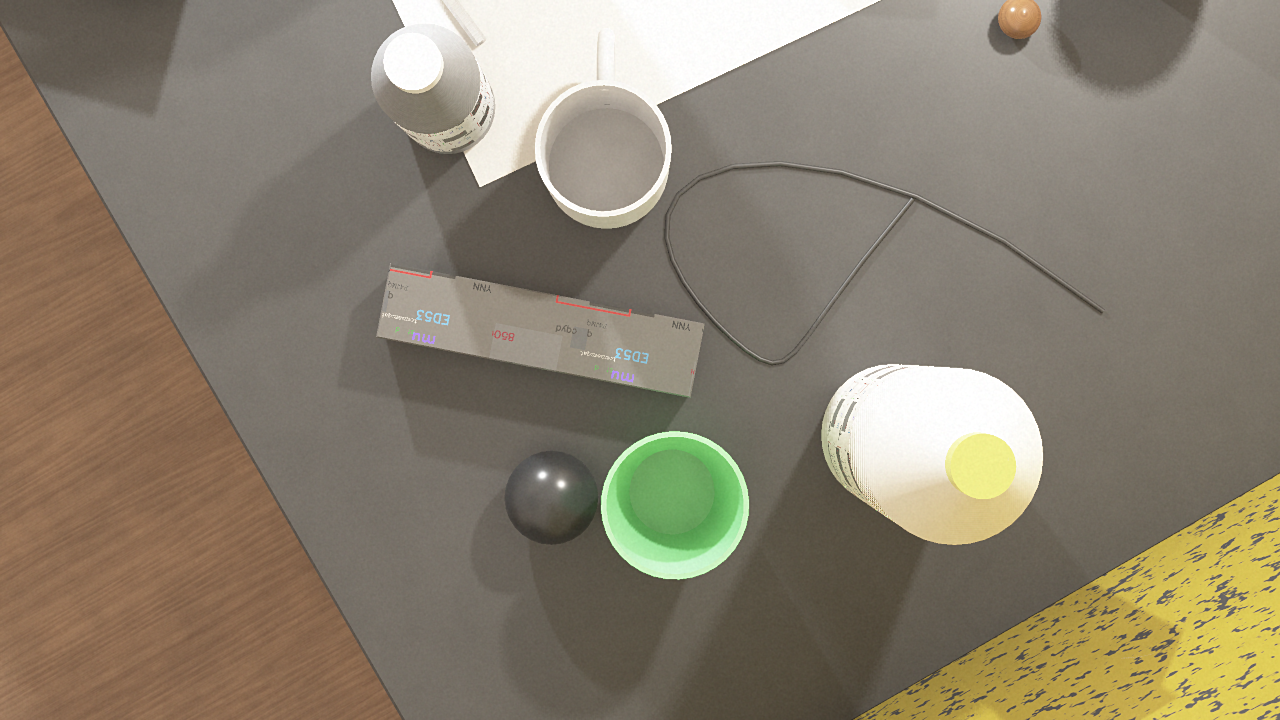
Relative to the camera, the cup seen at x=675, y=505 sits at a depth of 116.6 centimetres.
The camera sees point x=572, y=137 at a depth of 116.4 centimetres.
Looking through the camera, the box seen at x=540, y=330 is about 112.7 centimetres away.
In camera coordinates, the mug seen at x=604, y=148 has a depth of 116.4 centimetres.
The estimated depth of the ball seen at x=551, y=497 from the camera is 111.4 centimetres.
